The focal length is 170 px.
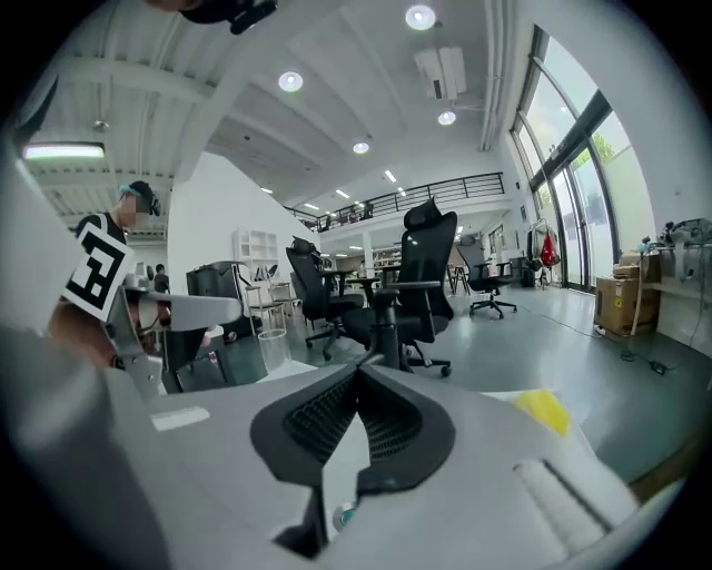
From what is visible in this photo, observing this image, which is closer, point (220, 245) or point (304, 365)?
point (304, 365)

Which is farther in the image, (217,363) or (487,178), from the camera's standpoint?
(487,178)

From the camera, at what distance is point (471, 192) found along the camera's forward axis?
13.575 feet

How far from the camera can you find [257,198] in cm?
332.7

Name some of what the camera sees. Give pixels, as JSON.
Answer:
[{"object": "brush", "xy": [542, 410]}]

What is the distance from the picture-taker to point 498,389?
68.9 cm

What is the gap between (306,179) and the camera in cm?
618.3

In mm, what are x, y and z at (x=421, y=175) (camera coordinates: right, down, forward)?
(2059, -3601, 4901)

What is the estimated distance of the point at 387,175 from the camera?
210.44 inches

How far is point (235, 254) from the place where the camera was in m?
2.826

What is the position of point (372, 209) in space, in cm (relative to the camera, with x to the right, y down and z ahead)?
(46.7, -277.3, 611.1)

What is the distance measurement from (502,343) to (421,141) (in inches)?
236.48

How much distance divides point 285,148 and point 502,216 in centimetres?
750.9

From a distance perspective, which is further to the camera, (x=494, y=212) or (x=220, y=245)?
(x=494, y=212)

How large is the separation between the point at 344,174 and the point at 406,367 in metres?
6.782

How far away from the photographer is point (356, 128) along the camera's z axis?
13.862 ft

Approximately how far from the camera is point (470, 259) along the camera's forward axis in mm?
2016

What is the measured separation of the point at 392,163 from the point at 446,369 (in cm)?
621.6
